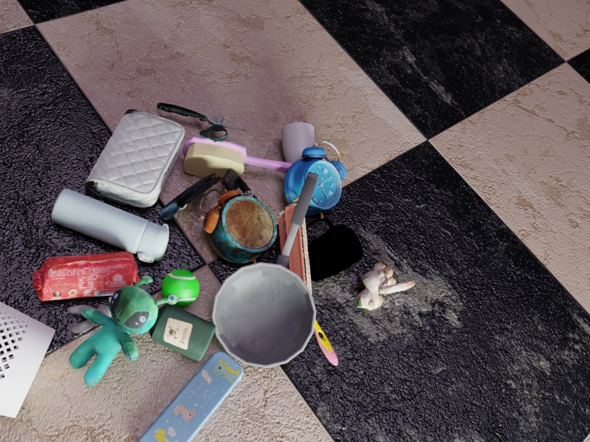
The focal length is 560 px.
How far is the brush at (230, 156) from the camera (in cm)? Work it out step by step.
Edge pixels: (183, 154), (286, 171)
Physical size across the line of sight ≈ 21.1 cm
Size in the image = √((286 − 183)² + (171 − 154)²) = 104 px
Distance from the camera = focal length × physical size / size in the image = 560 × 21.1 / 104 = 113.6 cm
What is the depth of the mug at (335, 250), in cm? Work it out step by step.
Edge pixels: (324, 219), (324, 279)
Physical size across the line of sight ≈ 11.5 cm
Size in the image = 279 − 219 = 60 px
Distance from the camera = focal length × physical size / size in the image = 560 × 11.5 / 60 = 107.3 cm
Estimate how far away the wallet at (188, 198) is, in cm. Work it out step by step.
Edge pixels: (160, 218), (216, 175)
Physical size across the line of sight ≈ 13.3 cm
Size in the image = √((216 − 160)² + (218 − 175)²) = 71 px
Distance from the camera = focal length × physical size / size in the image = 560 × 13.3 / 71 = 104.9 cm
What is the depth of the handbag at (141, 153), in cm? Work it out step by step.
Edge pixels: (157, 116), (116, 201)
Physical size across the line of sight ≈ 18.3 cm
Size in the image = √((157 − 116)² + (201 − 116)²) = 94 px
Distance from the camera = focal length × physical size / size in the image = 560 × 18.3 / 94 = 109.0 cm
